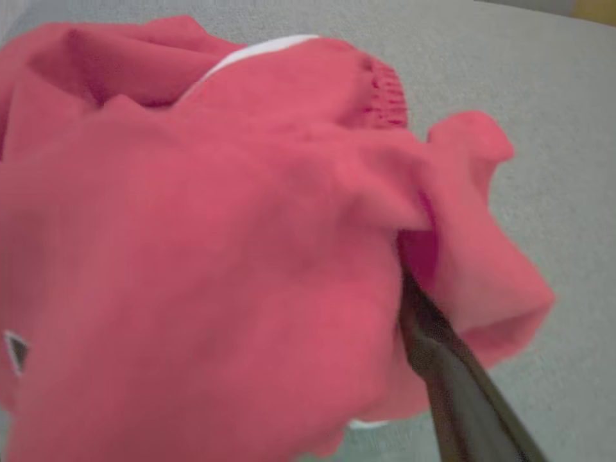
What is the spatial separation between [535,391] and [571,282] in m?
0.098

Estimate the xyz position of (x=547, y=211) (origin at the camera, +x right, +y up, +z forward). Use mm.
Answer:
(206, 17, 262)

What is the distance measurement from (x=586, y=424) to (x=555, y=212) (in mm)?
164

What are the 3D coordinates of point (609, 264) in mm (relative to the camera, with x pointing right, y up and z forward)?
(267, -29, 263)

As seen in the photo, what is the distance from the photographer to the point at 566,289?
0.239m

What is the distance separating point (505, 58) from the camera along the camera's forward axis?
33.3 cm

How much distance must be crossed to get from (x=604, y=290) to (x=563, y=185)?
0.322ft

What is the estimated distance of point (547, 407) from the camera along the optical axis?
7.99 inches

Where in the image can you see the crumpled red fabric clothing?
(175, 256)

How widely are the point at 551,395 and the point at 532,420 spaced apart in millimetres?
24

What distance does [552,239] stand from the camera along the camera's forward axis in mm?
253

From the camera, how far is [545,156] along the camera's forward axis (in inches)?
11.29

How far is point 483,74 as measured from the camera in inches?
12.19

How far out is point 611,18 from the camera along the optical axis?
521mm

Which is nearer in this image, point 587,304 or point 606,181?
point 587,304

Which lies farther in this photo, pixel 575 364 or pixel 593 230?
pixel 593 230

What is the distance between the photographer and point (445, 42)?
317 mm
